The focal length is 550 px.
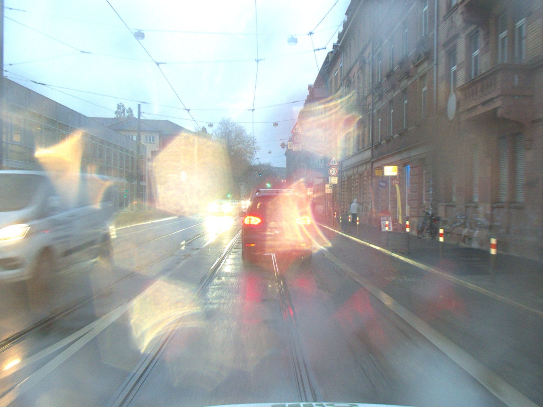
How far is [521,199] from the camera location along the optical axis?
15.5 metres

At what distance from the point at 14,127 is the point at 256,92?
14.1m

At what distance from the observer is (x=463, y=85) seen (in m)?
19.6

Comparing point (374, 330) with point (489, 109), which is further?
point (489, 109)

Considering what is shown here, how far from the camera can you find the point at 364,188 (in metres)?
38.8

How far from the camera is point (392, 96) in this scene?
29.9m

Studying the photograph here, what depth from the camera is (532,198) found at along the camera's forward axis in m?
14.3

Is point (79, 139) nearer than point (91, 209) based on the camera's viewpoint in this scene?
No

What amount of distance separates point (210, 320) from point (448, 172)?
16205 mm

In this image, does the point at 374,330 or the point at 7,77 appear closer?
the point at 374,330

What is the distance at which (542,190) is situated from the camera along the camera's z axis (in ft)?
45.3

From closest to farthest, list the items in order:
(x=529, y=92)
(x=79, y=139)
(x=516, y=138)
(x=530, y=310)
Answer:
(x=530, y=310), (x=529, y=92), (x=516, y=138), (x=79, y=139)

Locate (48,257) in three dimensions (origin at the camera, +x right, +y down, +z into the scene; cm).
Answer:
(-367, 85, 914)

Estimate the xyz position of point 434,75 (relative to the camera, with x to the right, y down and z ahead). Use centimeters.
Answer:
(681, -509, 2262)

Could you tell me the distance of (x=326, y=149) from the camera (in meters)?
35.2

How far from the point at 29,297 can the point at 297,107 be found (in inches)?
1091

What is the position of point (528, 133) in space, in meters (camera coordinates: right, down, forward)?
(6.84, -1.78, 14.39)

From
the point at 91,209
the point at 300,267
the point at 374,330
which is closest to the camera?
the point at 374,330

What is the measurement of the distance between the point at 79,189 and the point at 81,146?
30.1m

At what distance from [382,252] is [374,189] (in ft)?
59.4

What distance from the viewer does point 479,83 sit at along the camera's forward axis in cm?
1584

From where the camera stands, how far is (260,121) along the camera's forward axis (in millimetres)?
35171

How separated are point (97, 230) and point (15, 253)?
2657 millimetres
